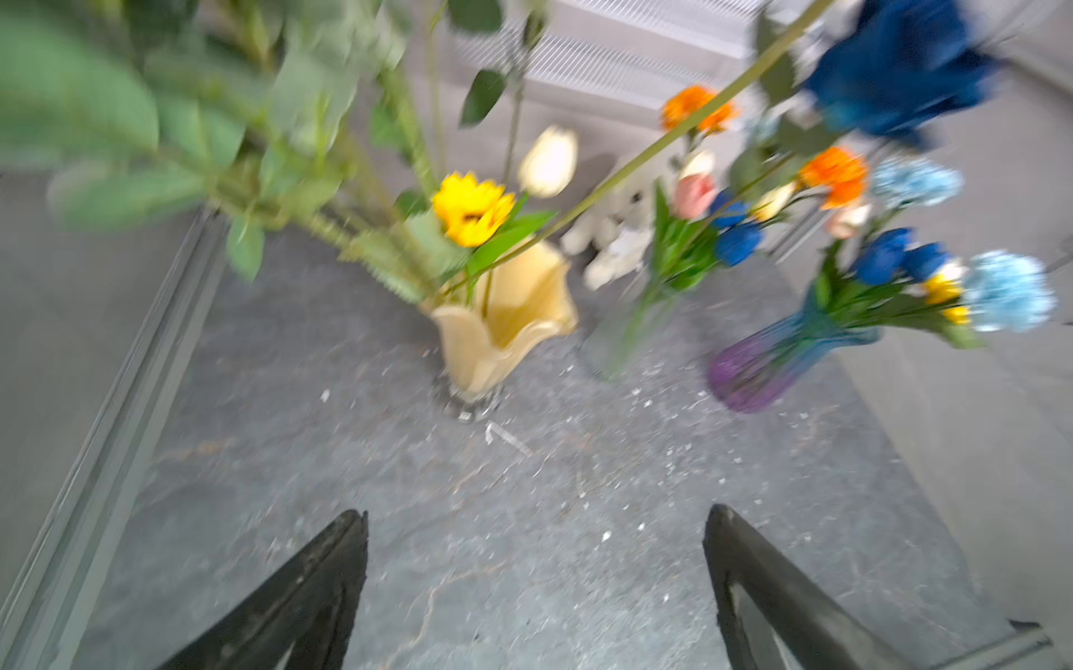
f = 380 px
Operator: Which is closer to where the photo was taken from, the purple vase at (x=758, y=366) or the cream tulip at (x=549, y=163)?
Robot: the cream tulip
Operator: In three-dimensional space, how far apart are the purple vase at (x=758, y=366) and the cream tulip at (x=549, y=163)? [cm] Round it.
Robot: about 49cm
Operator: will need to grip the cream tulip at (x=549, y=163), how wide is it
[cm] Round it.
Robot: about 3cm
